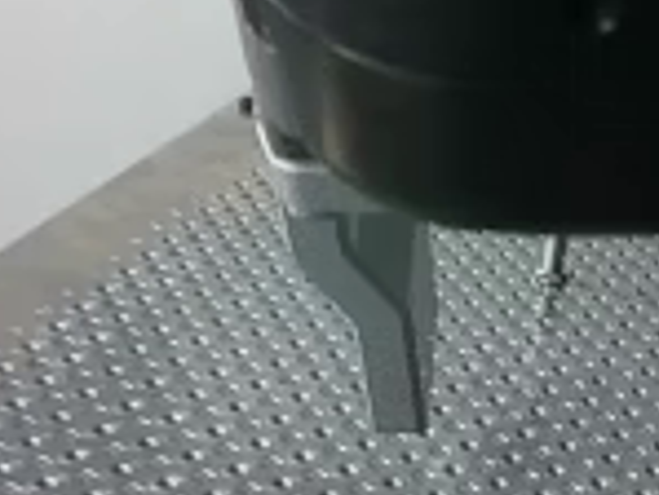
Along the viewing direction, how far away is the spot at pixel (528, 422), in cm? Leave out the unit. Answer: 60
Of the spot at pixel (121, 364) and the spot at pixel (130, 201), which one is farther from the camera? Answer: spot at pixel (130, 201)
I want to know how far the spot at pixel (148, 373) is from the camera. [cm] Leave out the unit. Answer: 62
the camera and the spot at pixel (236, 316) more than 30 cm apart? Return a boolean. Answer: true
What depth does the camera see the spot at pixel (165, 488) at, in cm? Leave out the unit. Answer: 55
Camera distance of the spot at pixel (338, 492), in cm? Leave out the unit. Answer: 55
